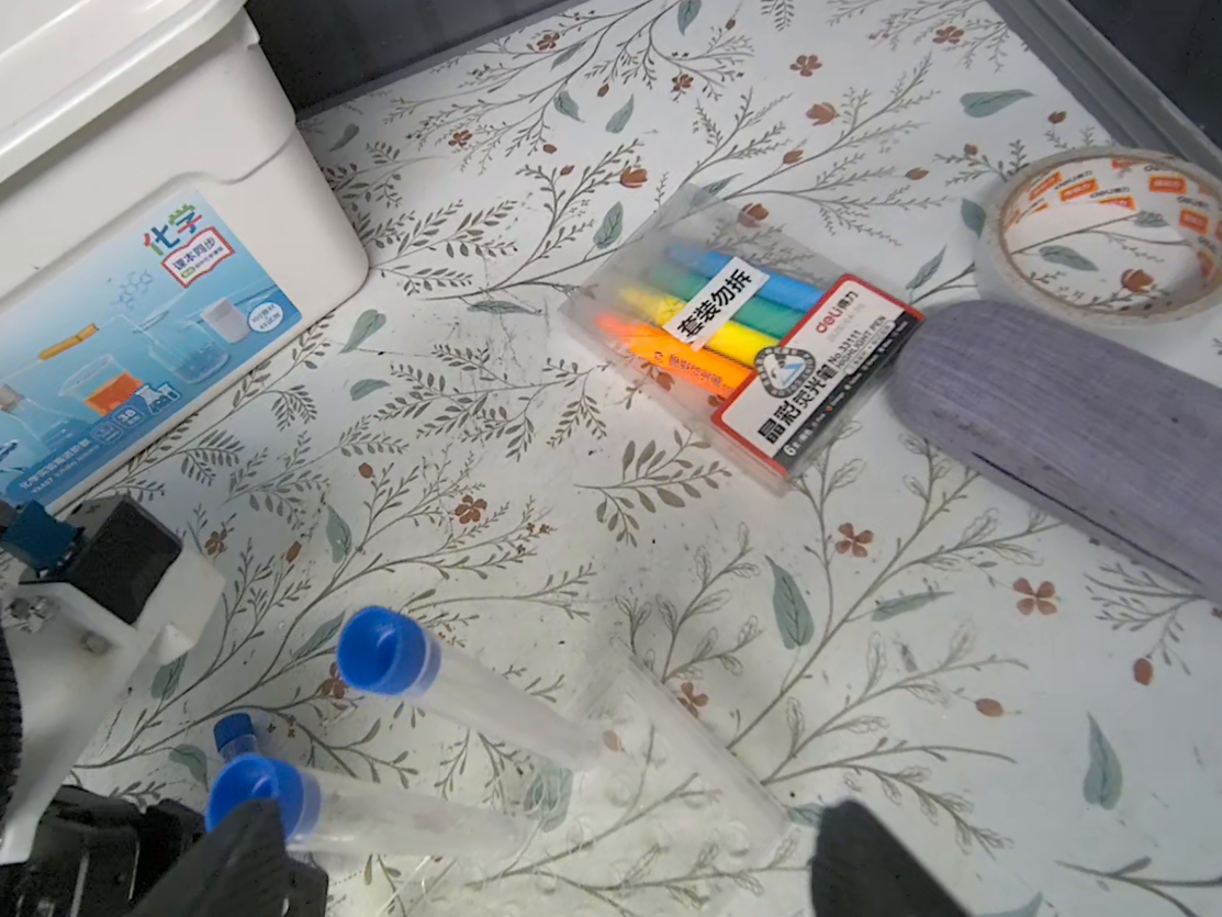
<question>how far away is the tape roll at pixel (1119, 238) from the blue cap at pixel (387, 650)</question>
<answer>35.0 centimetres.</answer>
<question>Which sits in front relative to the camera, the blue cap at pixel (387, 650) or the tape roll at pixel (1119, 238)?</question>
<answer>The blue cap.</answer>
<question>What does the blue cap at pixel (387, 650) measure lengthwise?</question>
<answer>2.0 centimetres.</answer>
